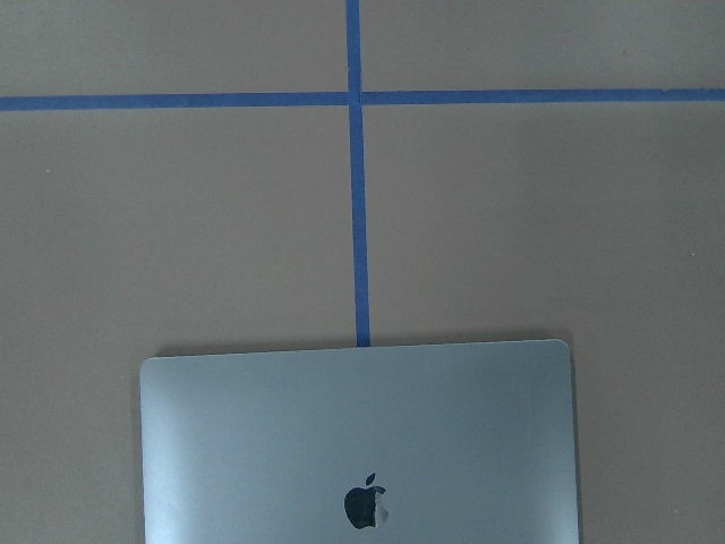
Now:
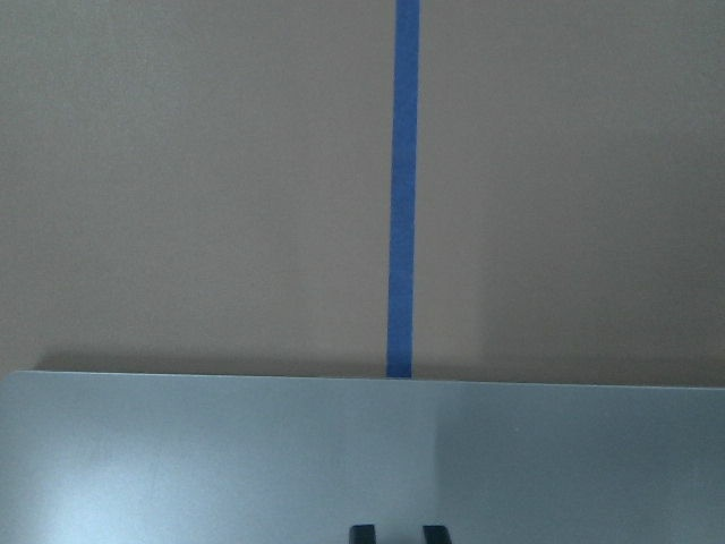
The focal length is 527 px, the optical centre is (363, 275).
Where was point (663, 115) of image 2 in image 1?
[496, 196]
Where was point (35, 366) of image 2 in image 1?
[157, 354]
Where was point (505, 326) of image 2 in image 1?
[419, 315]
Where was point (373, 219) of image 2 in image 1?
[344, 261]
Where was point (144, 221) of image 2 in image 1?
[214, 269]
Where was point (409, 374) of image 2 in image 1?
[369, 344]
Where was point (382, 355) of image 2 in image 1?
[353, 334]
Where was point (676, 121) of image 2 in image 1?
[504, 199]
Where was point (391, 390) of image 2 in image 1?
[360, 353]
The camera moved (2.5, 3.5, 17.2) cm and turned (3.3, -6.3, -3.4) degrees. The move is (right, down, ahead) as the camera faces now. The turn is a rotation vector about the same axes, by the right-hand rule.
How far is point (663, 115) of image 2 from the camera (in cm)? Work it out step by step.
Same point in image 1: (496, 196)
Lens distortion: small
Without the rotation = (496, 196) rotated by (-3.3, 6.3, 3.4) degrees = (562, 235)
Disparity in y = 235 - 115 = 120 px
Pixels from centre = 235 - 275 = -40 px
Depth = (focal length * move down - pixels from centre * move ahead) / disparity = (527 * 3.5 - (-40) * 17.2) / 120 = (1844.5 - (-688)) / 120 = 2532.5 / 120 = 21.1 cm
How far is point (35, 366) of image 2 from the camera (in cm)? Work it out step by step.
Same point in image 1: (157, 354)
Lens distortion: small
Without the rotation = (157, 354) rotated by (-3.3, 6.3, 3.4) degrees = (215, 371)
Disparity in x = 215 - 35 = 180 px
Pixels from centre = 215 - 363 = -148 px
Depth = (focal length * move right - pixels from centre * move ahead) / disparity = (527 * 2.5 - (-148) * 17.2) / 180 = (1317.5 - (-2545.6)) / 180 = 3863.1 / 180 = 21.5 cm
